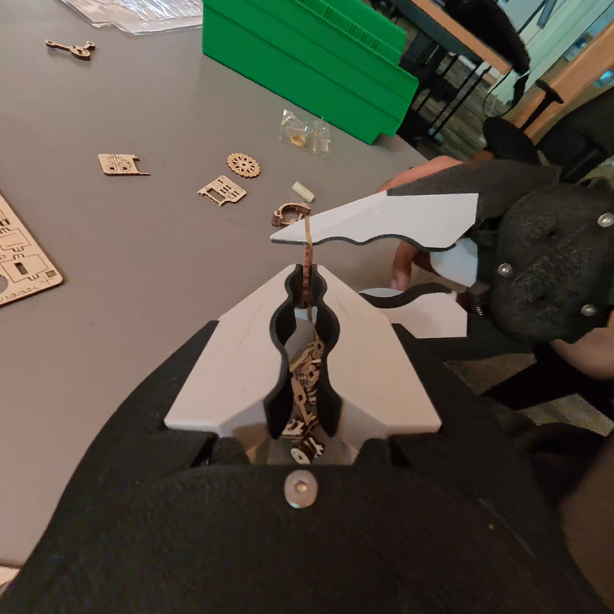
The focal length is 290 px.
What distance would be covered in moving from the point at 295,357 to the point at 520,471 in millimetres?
154

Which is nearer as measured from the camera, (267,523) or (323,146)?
(267,523)

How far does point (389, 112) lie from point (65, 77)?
14.44 inches

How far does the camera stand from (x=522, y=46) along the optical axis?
1144mm

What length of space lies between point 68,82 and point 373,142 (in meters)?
0.38

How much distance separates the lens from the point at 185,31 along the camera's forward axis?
36.9cm

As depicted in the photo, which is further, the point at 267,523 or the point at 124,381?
the point at 124,381

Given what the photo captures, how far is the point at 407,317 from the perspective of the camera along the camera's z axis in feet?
0.49

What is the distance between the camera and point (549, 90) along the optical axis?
5.427 feet

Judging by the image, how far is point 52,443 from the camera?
5.61 inches

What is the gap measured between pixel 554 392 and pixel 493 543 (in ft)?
1.47

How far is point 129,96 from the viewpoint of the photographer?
0.889 ft

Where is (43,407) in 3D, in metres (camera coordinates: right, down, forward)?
(-0.133, 0.050, 0.147)

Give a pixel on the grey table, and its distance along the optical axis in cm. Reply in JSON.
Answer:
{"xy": [120, 233], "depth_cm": 20.5}

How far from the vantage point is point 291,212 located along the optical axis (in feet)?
0.95

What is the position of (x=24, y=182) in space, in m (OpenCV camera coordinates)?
(-0.195, -0.087, 0.192)

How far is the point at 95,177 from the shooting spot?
216mm

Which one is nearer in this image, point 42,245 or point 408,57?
point 42,245
